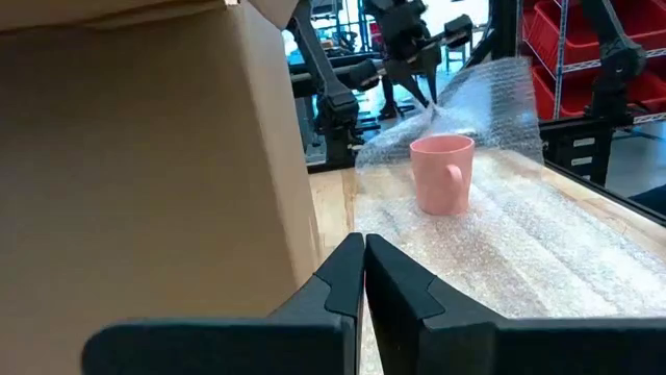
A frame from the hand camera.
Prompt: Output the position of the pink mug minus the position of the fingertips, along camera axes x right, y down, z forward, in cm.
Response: [12.3, -6.7, 31.9]

